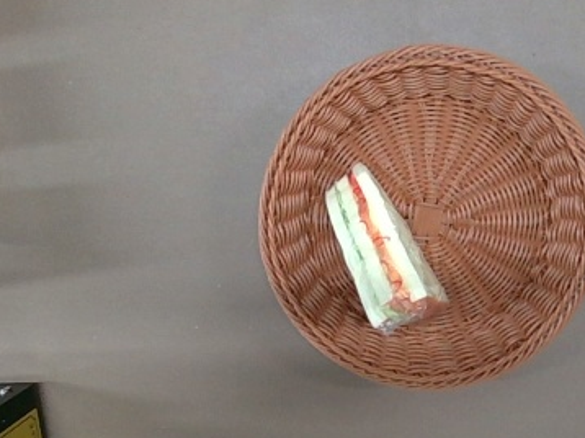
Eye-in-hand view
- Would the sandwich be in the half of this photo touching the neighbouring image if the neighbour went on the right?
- Yes.
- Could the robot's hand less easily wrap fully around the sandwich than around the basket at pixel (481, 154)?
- No.
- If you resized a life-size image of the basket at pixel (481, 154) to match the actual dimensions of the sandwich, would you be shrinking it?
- Yes.
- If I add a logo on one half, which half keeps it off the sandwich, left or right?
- Left.
